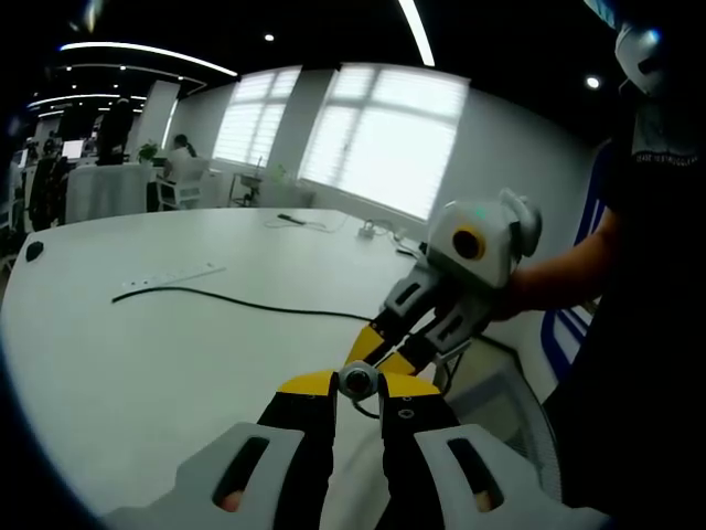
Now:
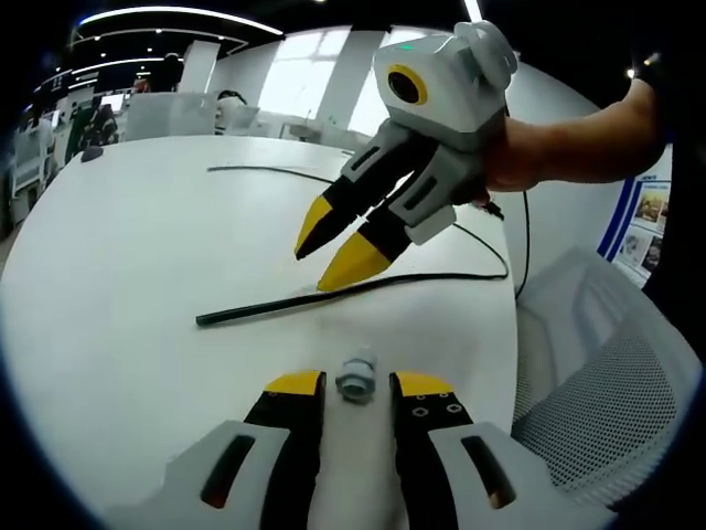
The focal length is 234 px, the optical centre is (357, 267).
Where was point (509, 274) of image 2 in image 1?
hidden
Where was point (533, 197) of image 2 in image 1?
hidden
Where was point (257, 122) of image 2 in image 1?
[209, 172]
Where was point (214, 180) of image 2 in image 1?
[113, 319]
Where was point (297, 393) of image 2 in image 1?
on the gripper
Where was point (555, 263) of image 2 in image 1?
[474, 391]
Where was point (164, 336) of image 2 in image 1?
out of view
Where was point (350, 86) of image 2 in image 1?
[299, 132]
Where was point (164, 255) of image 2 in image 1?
out of view
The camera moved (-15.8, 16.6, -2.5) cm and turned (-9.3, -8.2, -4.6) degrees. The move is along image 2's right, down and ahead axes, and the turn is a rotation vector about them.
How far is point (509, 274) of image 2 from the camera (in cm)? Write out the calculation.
Same point in image 1: hidden, so can't triangulate
Depth ~ 42.9 cm
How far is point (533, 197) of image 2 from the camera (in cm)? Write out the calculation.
Same point in image 1: hidden, so can't triangulate
Depth ~ 184.8 cm
